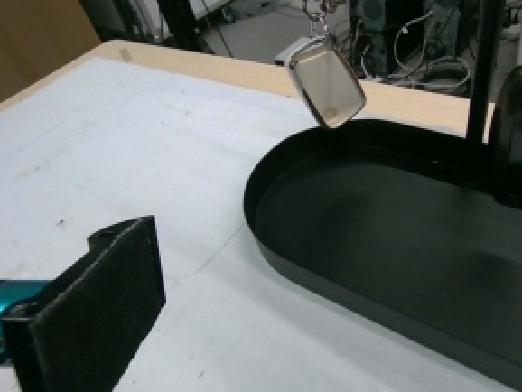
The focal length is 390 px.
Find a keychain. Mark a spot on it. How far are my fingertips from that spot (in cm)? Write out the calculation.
Where the fingertips would meet: pixel (336, 237), depth: about 11.2 cm
Keychain: pixel (322, 74), depth: about 27.1 cm
Ahead = object depth - fingertip depth = 27.1 - 11.2 = 15.9 cm
Right of the fingertips: about 0.3 cm
Down from the fingertips: about -10.3 cm
Straight-line distance = sqrt(ahead^2 + right^2 + down^2) = sqrt(15.9^2 + 0.3^2 + (-10.3)^2) = 18.9 cm
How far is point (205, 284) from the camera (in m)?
0.29
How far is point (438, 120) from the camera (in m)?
0.40
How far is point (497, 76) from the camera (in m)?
1.47
